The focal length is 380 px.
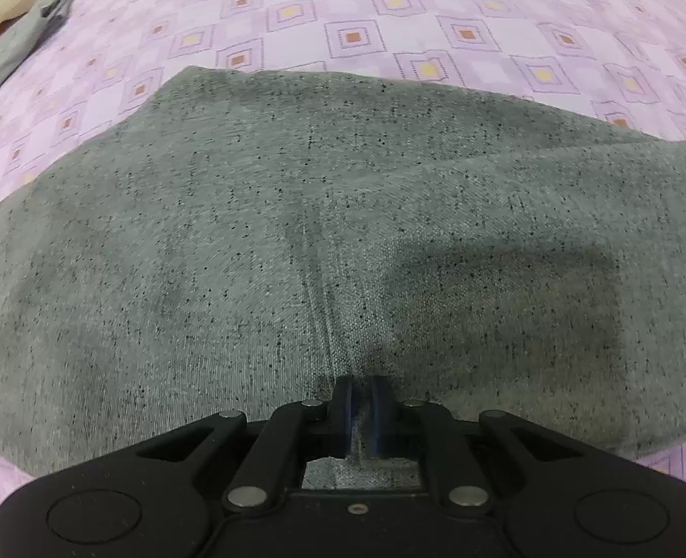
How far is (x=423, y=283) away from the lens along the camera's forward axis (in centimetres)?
13.8

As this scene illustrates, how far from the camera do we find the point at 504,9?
0.621ft

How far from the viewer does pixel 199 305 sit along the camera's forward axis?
0.148 metres

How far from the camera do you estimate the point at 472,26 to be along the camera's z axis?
7.32 inches

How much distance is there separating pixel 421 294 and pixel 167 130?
0.515 ft

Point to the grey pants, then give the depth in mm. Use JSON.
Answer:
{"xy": [306, 232], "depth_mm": 150}

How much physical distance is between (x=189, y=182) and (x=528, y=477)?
0.570 ft

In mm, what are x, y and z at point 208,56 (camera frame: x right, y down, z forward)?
(-91, -150, 207)

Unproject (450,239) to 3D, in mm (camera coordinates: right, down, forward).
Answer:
(41, -16, 139)

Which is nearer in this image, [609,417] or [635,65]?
[609,417]

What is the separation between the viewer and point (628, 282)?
125 millimetres

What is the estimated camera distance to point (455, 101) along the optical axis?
6.22 inches

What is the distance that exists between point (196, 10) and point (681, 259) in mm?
368

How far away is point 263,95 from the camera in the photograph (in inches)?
6.79

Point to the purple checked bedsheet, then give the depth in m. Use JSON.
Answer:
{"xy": [407, 21], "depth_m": 0.192}

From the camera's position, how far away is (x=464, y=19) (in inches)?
7.43

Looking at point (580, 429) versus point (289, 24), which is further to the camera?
point (289, 24)

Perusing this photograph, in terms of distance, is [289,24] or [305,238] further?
[289,24]

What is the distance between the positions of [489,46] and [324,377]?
20.4 centimetres
